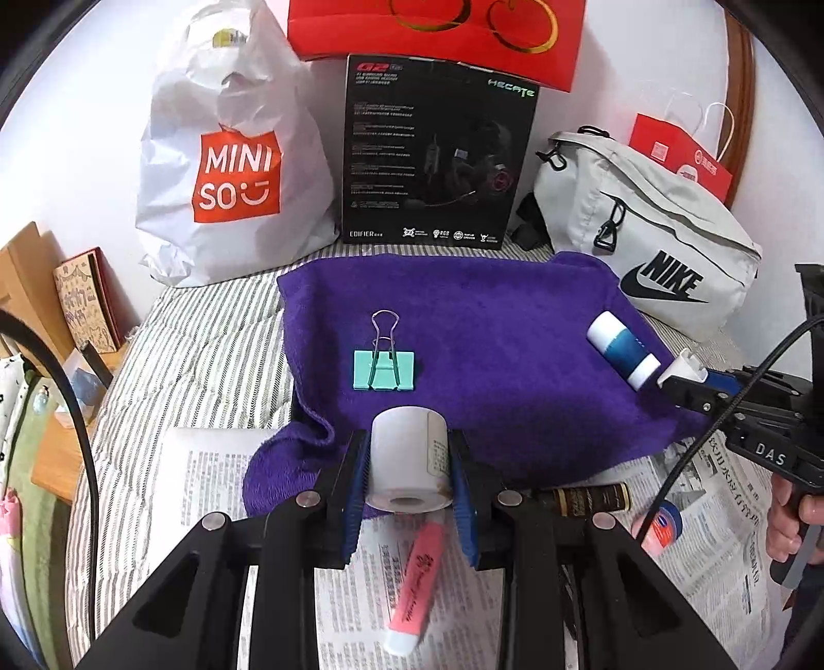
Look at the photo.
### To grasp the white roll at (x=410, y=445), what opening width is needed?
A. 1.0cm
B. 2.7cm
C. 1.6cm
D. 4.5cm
B. 2.7cm

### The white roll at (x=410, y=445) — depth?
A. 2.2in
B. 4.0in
B. 4.0in

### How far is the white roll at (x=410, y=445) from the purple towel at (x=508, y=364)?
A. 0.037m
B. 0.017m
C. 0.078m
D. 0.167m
D. 0.167m

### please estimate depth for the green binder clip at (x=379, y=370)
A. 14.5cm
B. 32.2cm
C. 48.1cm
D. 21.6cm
D. 21.6cm

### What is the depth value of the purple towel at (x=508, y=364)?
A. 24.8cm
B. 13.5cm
A. 24.8cm

